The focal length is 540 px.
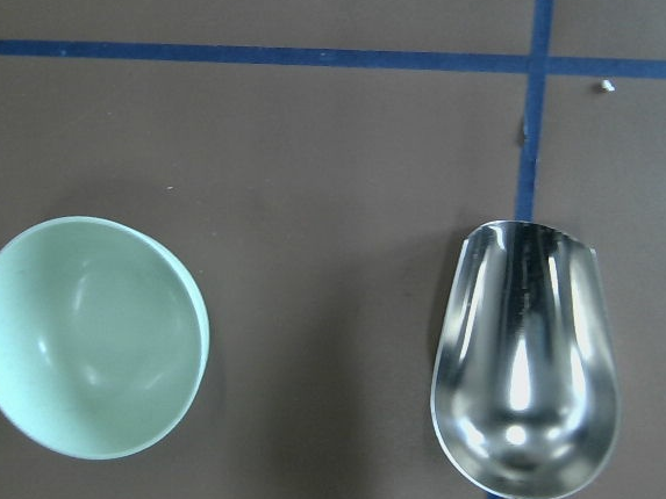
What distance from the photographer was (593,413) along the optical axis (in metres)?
0.293

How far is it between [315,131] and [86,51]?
0.153 metres

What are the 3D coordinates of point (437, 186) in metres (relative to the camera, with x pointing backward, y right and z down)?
(-0.319, 0.062, -0.037)

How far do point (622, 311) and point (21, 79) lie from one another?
1.291 ft

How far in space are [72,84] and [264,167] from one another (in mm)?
133

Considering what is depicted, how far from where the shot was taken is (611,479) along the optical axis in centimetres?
32.1

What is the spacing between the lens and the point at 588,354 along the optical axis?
0.979 feet

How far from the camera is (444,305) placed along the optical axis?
324 mm

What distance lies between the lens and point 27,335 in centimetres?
32.9

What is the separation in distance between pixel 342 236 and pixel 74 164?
177 mm

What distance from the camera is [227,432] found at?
0.343 m

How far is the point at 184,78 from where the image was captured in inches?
12.94

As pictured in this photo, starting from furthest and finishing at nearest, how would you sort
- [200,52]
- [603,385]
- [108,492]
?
[108,492], [200,52], [603,385]

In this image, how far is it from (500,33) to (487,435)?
0.746 ft

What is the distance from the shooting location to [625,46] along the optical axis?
0.997ft

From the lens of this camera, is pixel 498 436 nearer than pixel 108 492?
Yes

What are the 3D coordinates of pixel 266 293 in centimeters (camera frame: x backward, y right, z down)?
(-33.4, -4.1, 2.7)

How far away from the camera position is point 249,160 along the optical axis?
32.8 cm

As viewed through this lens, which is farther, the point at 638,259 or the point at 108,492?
the point at 108,492

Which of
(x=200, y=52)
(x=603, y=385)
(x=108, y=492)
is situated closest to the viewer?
(x=603, y=385)

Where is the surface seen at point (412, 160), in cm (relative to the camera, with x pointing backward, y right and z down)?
(-31.9, 4.7, -5.2)

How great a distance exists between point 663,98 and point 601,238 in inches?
3.31

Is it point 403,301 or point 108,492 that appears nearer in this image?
point 403,301
